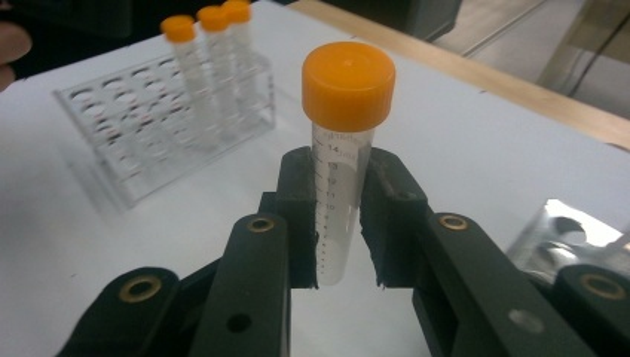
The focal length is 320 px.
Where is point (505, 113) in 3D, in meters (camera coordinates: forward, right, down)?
(0.358, 0.213, -0.072)

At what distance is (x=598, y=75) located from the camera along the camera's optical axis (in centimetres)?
172.0

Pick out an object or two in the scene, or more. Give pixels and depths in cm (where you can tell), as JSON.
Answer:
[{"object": "clear rack", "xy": [149, 134]}, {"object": "orange cap", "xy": [346, 85], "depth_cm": 6.2}]

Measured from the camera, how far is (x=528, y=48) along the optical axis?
1.943 metres

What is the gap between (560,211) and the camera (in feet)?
0.588

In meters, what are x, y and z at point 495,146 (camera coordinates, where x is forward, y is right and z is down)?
(0.322, 0.181, -0.032)

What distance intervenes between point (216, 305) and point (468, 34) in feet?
7.908

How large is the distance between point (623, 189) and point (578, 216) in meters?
0.170

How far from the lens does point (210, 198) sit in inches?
10.71

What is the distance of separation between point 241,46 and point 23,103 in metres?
0.274

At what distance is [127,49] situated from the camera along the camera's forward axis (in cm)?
43.5

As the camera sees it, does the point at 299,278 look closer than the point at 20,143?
Yes

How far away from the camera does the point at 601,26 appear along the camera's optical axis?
1.127 meters

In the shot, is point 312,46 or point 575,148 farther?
point 312,46

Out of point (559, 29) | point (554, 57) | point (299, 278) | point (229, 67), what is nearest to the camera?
point (299, 278)

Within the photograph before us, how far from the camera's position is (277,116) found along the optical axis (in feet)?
1.137

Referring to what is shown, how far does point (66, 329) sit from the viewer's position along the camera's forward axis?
201 mm
